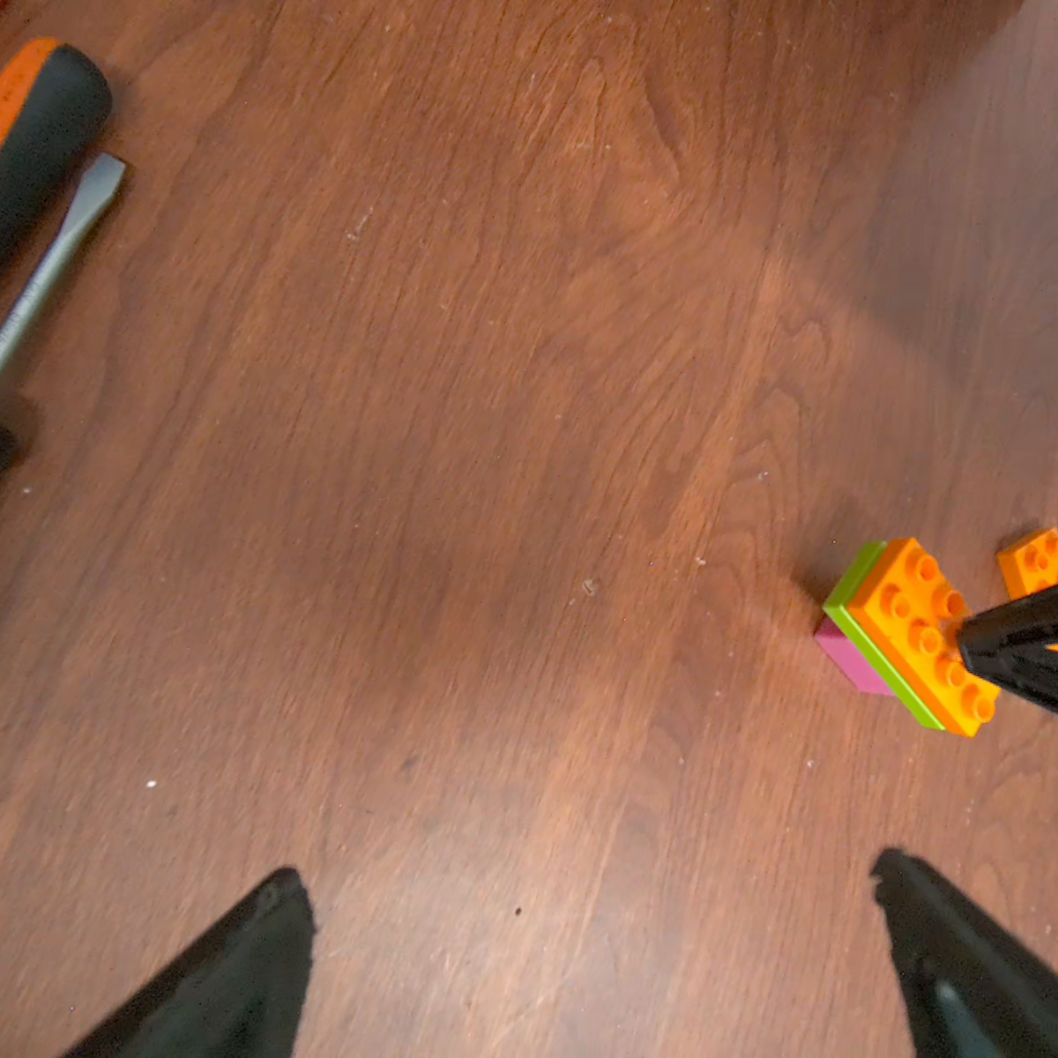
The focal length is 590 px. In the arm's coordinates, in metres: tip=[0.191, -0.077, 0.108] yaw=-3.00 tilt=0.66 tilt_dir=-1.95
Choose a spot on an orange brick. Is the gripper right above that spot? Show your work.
Orange brick: at (907, 607)
Spot straight below the gripper: (489, 743)
Error right in the image ~ 0.139 m
Error up in the image ~ 0.039 m
Image right, in the arm's axes = (cos(yaw), sin(yaw)) = (cos(-3.00), sin(-3.00)) = (-0.990, -0.141)
Image up, in the arm's axes = (-sin(yaw), cos(yaw)) = (0.141, -0.990)
Move = error right * image right + error up * image up = 0.139 * (-0.990, -0.141) + 0.039 * (0.141, -0.990) = (-0.132, -0.058) m
Target = tip + move = (0.191, -0.077) + (-0.132, -0.058) = (0.059, -0.135) m
Length of the move = sqrt((-0.132)**2 + (-0.058)**2) = 0.144 m
Lined up (within 0.02 m)? 0.144 >= 0.02, so no
